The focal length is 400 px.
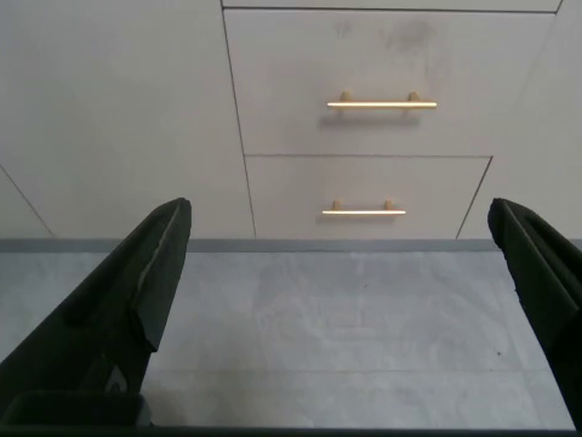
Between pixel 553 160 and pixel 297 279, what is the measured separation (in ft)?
1.666

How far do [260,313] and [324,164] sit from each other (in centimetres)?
32.7

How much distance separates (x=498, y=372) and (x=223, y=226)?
56.6 cm

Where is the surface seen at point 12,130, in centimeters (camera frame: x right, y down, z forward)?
(-40.1, -12.7, 59.1)

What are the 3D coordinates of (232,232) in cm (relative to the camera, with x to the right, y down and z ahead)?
(-10.9, 2.6, 75.1)

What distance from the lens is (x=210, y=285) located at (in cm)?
81.5

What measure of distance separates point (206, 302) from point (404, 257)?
424 mm

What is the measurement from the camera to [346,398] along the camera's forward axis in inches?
26.49

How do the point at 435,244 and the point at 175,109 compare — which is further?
the point at 435,244

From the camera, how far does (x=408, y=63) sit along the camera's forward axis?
495 millimetres

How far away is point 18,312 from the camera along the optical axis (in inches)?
31.23

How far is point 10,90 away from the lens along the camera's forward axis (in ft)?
1.779

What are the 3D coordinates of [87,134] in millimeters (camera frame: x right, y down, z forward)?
(-294, -123, 591)

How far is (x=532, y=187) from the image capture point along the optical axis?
25.70 inches

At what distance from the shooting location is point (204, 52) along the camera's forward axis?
1.625ft

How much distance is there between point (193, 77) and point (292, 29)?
144mm

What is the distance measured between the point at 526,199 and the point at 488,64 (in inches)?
11.62

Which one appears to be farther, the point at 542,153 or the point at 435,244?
the point at 435,244

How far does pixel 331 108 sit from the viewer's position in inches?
21.41

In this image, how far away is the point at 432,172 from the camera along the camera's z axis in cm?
63.3
